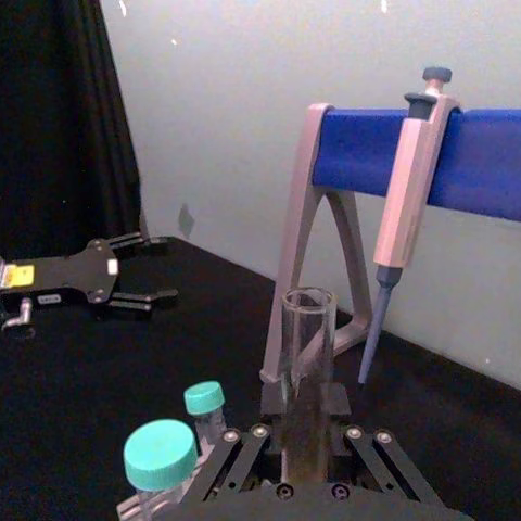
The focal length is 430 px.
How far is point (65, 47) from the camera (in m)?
0.89
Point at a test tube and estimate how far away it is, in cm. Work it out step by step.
Location: (160, 453)
Edge pixels: (128, 477), (196, 458)
Size in pixels = √((196 - 128)² + (477 - 458)²) = 71 px
True size ≈ 3.2 cm
Depth = focal length × true size / size in pixels = 430 × 3.2 / 71 = 19.4 cm
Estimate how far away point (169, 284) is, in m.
0.68
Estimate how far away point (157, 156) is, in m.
0.90
